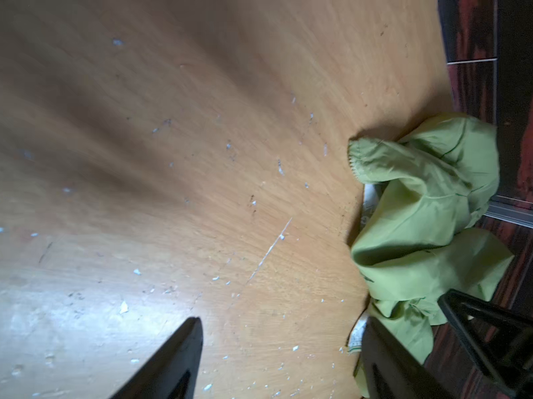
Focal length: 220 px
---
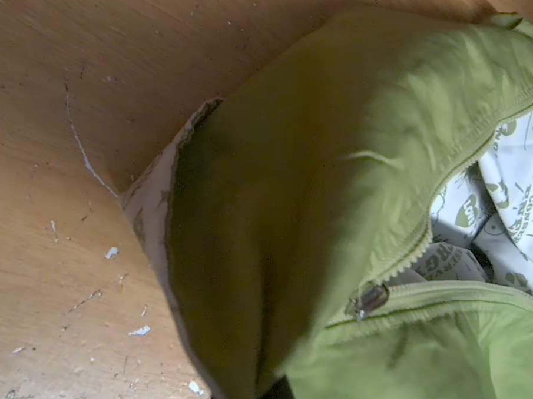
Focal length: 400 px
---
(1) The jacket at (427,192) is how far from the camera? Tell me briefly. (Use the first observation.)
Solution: Around 21.4 centimetres.
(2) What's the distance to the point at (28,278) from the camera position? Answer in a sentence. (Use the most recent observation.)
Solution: Its depth is about 20.1 centimetres.
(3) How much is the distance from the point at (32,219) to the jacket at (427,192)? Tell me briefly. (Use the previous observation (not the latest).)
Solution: About 28.3 centimetres, straight-line.
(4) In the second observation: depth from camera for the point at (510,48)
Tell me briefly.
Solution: Somewhere near 28.6 centimetres.
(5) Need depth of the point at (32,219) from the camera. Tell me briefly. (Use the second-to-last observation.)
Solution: Maybe 10.2 centimetres.
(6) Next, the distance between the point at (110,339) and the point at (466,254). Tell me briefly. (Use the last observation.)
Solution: Approximately 27.6 centimetres.
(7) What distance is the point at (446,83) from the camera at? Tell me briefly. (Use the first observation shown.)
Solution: Depth: 30.4 centimetres.
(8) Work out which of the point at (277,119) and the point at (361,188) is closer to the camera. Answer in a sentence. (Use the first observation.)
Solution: I'd say the point at (277,119).
